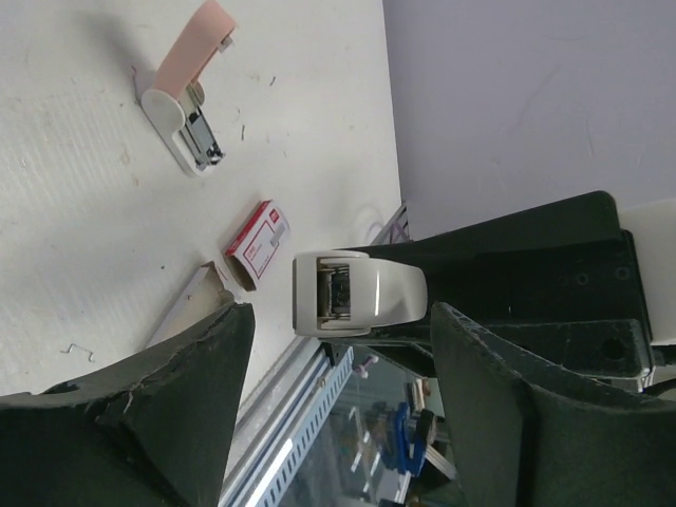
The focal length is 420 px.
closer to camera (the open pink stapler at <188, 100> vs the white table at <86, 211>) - The white table
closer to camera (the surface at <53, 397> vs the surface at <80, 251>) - The surface at <53, 397>
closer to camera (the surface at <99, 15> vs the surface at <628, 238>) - The surface at <628, 238>
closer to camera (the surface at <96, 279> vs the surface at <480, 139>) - The surface at <96, 279>
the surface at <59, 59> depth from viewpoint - 0.19 meters
